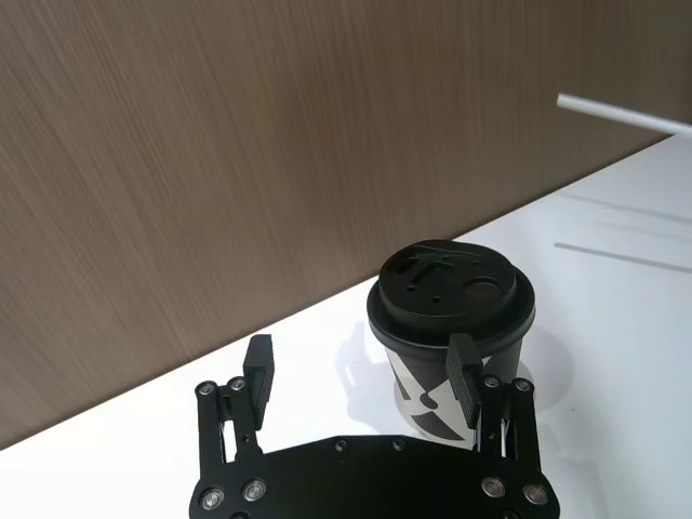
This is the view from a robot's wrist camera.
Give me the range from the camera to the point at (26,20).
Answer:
about 0.25 m
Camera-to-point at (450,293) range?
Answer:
about 0.20 m
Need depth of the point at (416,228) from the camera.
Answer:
about 0.44 m
